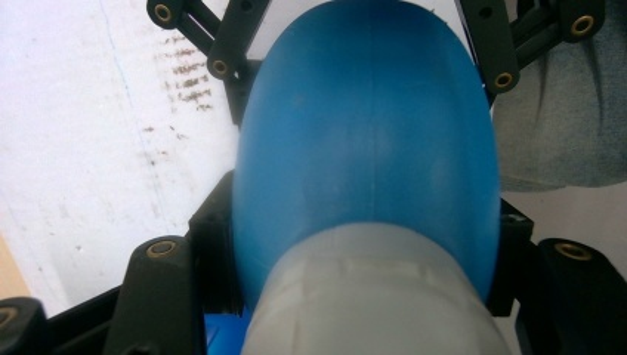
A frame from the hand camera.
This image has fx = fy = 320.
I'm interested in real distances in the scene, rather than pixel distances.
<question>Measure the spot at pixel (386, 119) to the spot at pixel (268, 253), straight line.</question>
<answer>3.9 cm</answer>
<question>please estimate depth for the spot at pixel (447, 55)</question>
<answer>7.4 cm</answer>
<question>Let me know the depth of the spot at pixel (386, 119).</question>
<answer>6.8 cm</answer>
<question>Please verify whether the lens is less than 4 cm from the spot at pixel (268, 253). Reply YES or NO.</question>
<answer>NO</answer>
